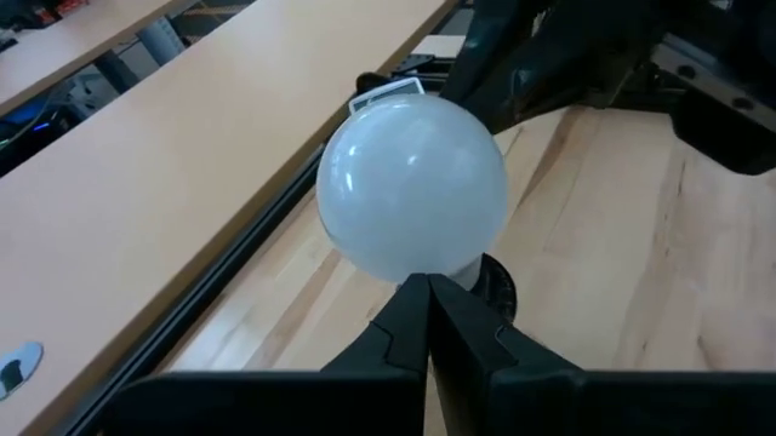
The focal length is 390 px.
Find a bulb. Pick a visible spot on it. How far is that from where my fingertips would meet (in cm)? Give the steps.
Where the fingertips would meet: pixel (427, 289), depth ≈ 11.0 cm
Bulb: pixel (410, 188), depth ≈ 11.5 cm
Ahead = object depth − fingertip depth = 11.5 − 11.0 = 0.5 cm
Right of the fingertips ≈ -0.5 cm
Down from the fingertips ≈ -2.9 cm
Total distance = √(ahead² + right² + down²) = √(0.5² + (-0.5)² + (-2.9)²) = 3.0 cm
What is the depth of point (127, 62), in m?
1.897
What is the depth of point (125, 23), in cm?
144.1
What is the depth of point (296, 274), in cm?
48.4
